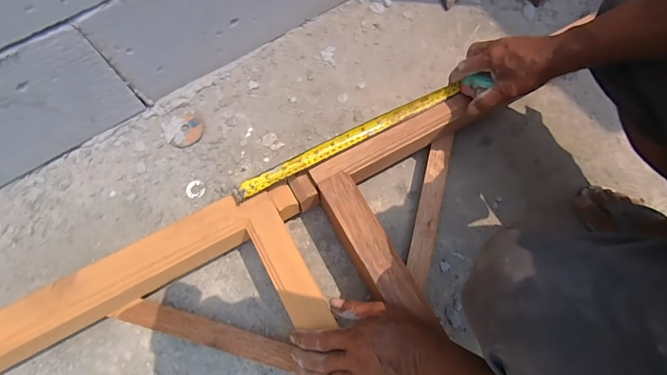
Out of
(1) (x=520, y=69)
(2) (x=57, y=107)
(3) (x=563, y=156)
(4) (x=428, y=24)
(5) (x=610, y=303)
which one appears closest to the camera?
(5) (x=610, y=303)

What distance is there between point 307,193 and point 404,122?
0.177m

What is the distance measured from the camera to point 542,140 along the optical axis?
2.114 ft

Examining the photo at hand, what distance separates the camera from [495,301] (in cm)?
26.9

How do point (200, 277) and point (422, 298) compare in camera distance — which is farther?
point (200, 277)

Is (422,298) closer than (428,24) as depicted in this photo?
Yes

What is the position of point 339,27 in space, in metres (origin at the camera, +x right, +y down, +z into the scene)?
(0.011, -0.319, 0.702)

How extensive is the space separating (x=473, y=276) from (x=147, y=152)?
557 mm

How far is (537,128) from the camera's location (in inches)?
25.72

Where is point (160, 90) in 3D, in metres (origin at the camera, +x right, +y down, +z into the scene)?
(-0.301, -0.169, 0.613)

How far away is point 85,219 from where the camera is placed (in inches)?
22.38

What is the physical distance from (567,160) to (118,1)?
0.744m

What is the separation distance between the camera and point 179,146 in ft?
2.013

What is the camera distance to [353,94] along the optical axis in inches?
25.90

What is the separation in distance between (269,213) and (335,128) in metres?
0.237

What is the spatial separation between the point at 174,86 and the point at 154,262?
1.084 ft

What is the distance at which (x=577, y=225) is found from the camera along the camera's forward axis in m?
0.574

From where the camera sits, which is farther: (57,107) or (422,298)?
(57,107)

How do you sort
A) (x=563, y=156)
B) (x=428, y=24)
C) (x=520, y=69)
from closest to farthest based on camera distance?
1. (x=520, y=69)
2. (x=563, y=156)
3. (x=428, y=24)

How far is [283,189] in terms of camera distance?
0.503 meters

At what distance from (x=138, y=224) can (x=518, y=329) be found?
21.71 inches

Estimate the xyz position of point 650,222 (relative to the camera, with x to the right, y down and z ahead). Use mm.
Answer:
(482, 53, 535)

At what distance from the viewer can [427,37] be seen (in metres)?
0.703
